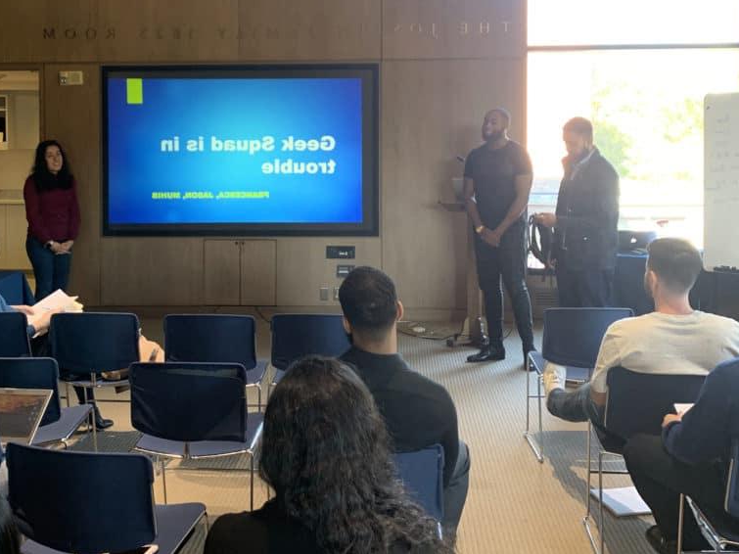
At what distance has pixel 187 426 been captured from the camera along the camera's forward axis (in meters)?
3.50

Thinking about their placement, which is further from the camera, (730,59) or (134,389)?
(730,59)

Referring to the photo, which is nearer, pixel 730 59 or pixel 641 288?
pixel 641 288

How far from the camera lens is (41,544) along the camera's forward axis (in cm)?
251

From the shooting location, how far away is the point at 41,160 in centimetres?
819

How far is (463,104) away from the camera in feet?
29.1

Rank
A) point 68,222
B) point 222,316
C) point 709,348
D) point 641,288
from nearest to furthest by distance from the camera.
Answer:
point 709,348
point 222,316
point 641,288
point 68,222

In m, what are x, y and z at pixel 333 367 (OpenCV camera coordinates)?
(-0.07, 0.16, 1.65)

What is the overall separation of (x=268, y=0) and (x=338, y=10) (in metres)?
0.69

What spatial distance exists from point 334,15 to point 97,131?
258 centimetres

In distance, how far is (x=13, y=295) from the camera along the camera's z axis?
6.06 meters

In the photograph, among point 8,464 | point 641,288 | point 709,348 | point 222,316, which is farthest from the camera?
point 641,288

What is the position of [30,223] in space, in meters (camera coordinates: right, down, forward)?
(-3.08, -0.48, 8.18)

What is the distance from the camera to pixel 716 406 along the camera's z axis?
265cm

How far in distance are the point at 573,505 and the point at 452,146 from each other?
5.32 meters

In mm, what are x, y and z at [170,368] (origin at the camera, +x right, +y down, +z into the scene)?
(-761, 351, 3478)

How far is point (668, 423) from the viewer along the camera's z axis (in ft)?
9.63

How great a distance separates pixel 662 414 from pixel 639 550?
0.74m

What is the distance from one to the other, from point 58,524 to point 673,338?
219 centimetres

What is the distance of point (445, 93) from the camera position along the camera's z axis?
8866 mm

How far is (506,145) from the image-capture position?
23.3 ft

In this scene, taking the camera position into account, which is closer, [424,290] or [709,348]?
[709,348]

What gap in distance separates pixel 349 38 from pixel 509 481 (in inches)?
220
